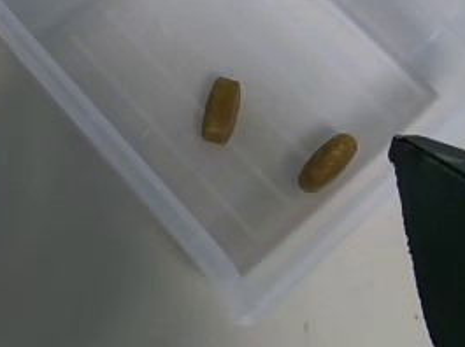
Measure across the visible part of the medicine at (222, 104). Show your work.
Physical size ≈ 1.8 cm
Edge pixels: (215, 142), (227, 80)
Size in the image = sqrt((227 - 215)^2 + (142 - 80)^2) = 63 px
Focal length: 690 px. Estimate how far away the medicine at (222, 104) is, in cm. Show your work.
Depth = focal length * physical size / size in the image = 690 * 1.8 / 63 = 19.7 cm
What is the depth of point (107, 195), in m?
0.188
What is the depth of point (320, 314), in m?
0.176
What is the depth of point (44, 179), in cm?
19.0
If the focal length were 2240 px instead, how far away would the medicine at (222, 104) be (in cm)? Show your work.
Depth = focal length * physical size / size in the image = 2240 * 1.8 / 63 = 64.0 cm
